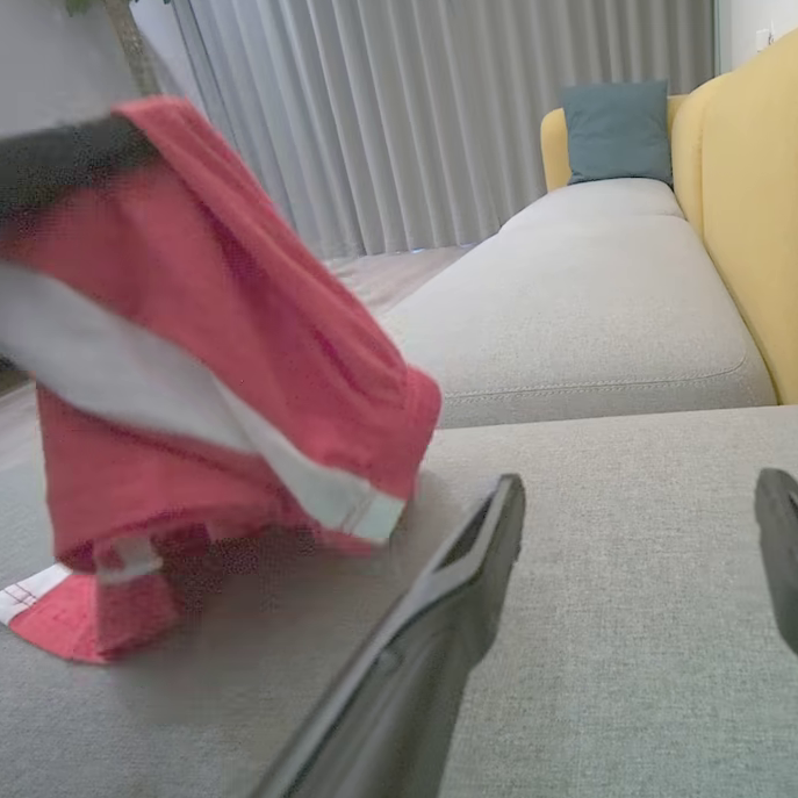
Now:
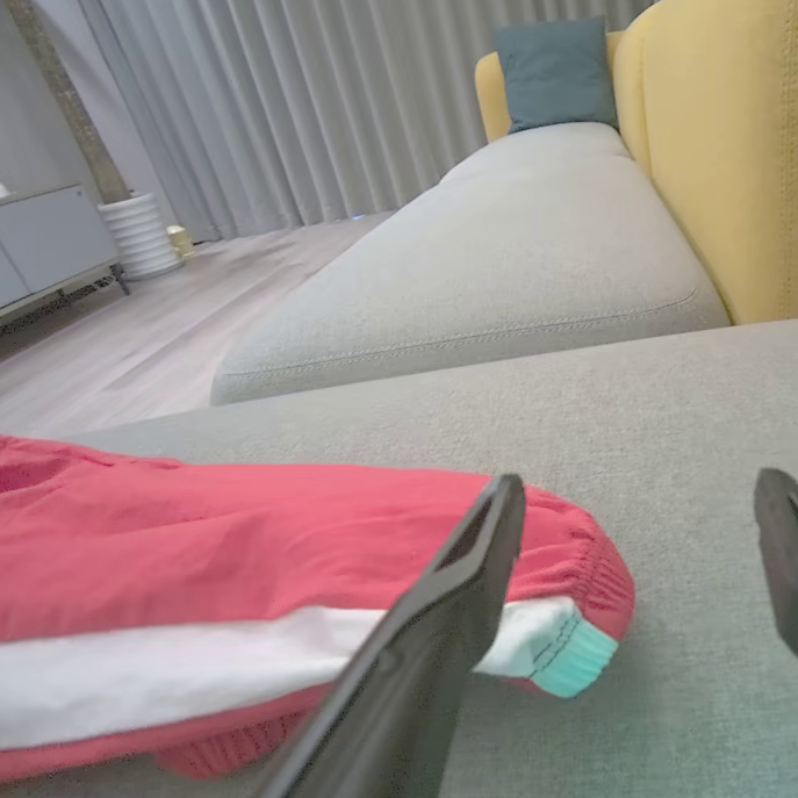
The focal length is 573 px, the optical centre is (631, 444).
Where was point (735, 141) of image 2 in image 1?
[793, 228]
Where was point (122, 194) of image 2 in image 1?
hidden
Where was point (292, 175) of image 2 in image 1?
[360, 208]
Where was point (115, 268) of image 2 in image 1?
hidden
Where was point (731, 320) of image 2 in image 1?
[777, 393]
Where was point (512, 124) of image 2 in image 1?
[572, 176]
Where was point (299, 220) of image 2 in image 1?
[362, 249]
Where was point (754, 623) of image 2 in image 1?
out of view
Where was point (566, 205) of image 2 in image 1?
[623, 266]
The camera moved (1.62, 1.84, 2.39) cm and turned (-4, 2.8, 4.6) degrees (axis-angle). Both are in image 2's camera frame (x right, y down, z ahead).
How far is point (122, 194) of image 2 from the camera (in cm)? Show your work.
Same point in image 1: hidden, so can't triangulate
Estimated depth ≈ 276.0 cm
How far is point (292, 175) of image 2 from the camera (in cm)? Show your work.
Same point in image 1: (360, 208)
Lens distortion: small
Corrected for the turn = (360, 208) rotated by (4, -2.8, -4.6) degrees = (295, 178)
Disparity in x = 295 - 292 = 3 px, too small to triangulate
Estimated depth ≈ 328.0 cm
